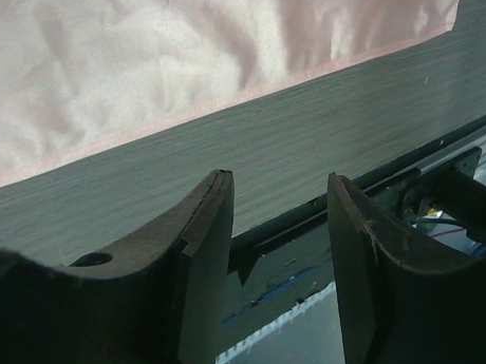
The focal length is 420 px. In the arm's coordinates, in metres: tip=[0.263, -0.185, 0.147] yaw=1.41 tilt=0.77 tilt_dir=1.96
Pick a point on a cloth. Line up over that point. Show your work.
Cloth: pixel (129, 2)
Where the gripper would land: (133, 70)
Error right in the picture: about 0.003 m
Error up in the picture: about 0.039 m
Picture right, in the arm's axes = (cos(yaw), sin(yaw)) = (cos(1.41), sin(1.41)) = (0.160, 0.987)
Picture up, in the arm's axes = (-sin(yaw), cos(yaw)) = (-0.987, 0.160)
Move = error right * picture right + error up * picture up = 0.003 * (0.160, 0.987) + 0.039 * (-0.987, 0.160) = (-0.038, 0.009) m
Goal = tip + move = (0.263, -0.185) + (-0.038, 0.009) = (0.225, -0.176) m
Distance to move = sqrt((-0.038)^2 + 0.009^2) = 0.039 m
Lined up already (within 0.02 m)? 0.039 >= 0.02, so no
